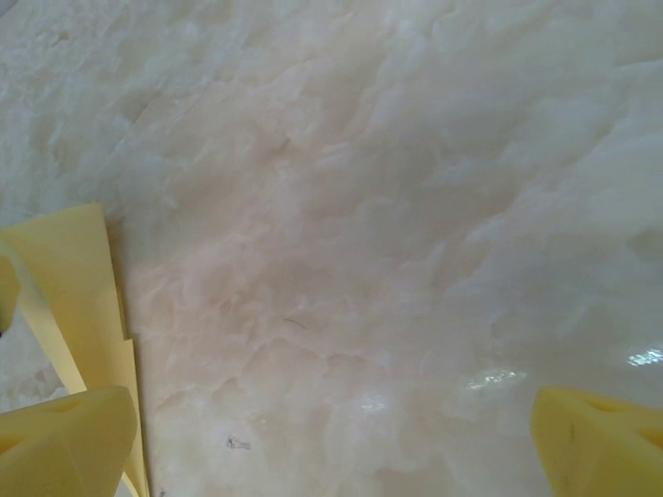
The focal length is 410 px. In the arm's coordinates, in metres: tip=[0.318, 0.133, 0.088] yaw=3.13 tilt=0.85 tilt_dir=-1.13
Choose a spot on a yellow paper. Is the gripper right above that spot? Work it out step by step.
Yellow paper: at (58, 253)
Going straight down, the gripper lands at: (424, 391)
Offset right in the image ≈ -0.210 m
Offset up in the image ≈ 0.078 m
Image right, in the arm's axes = (cos(yaw), sin(yaw)) = (cos(3.13), sin(3.13)) = (-1.000, 0.012)
Image up, in the arm's axes = (-sin(yaw), cos(yaw)) = (-0.012, -1.000)
Move = offset right × image right + offset up × image up = -0.210 × (-1.000, 0.012) + 0.078 × (-0.012, -1.000) = (0.209, -0.081) m
Goal = tip + move = (0.318, 0.133) + (0.209, -0.081) = (0.527, 0.052) m
Length of the move = √(0.209² + (-0.081)²) = 0.224 m
Lined up (within 0.02 m)? 0.224 ≥ 0.02, so no
